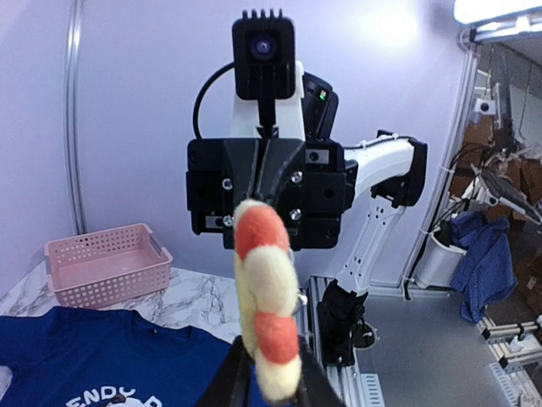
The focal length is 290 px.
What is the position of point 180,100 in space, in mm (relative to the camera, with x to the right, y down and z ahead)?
(-214, -240, 655)

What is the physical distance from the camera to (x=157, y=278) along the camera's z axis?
2.043 ft

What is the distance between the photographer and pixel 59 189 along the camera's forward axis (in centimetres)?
68.9

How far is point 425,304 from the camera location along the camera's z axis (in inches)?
28.45

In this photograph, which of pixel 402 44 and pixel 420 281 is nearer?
pixel 402 44

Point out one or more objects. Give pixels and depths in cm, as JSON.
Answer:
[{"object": "brooch", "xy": [268, 289], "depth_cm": 6.4}]

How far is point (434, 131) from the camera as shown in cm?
63.5

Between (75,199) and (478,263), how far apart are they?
3.982 feet

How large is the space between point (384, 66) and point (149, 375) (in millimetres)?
808

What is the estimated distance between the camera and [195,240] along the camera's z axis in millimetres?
792

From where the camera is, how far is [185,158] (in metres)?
0.71

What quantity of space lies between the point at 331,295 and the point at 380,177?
0.28m

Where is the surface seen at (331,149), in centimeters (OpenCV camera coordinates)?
(4.1, -3.2, 18.3)

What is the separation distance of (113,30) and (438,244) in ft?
3.51

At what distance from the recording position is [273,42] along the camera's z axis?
0.476 ft

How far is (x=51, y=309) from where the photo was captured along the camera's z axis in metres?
0.46

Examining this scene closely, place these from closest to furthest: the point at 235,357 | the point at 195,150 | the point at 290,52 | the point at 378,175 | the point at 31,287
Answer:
the point at 235,357 → the point at 290,52 → the point at 195,150 → the point at 378,175 → the point at 31,287

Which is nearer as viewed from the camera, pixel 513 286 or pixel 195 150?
pixel 195 150
